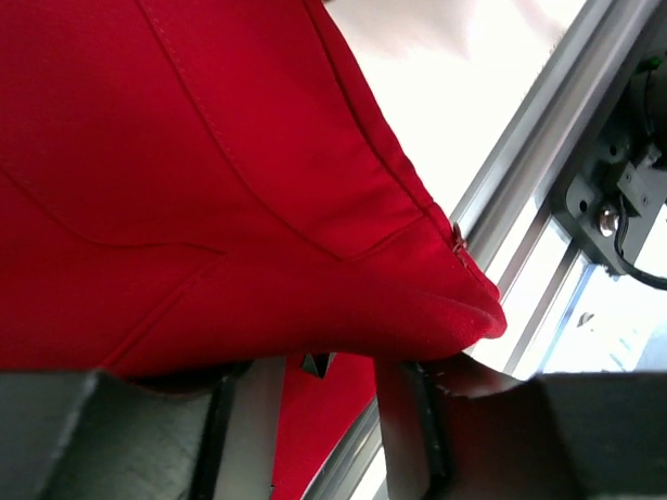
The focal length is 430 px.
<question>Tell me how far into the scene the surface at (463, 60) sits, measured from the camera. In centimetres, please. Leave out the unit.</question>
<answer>19.9</answer>
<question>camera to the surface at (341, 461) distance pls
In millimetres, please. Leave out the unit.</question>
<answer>177</answer>
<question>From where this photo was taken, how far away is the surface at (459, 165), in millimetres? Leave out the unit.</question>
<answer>198</answer>
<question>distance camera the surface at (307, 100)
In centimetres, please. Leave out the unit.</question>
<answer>13.2</answer>
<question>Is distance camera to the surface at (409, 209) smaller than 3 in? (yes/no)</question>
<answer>No</answer>
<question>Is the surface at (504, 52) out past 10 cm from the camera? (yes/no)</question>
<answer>Yes</answer>
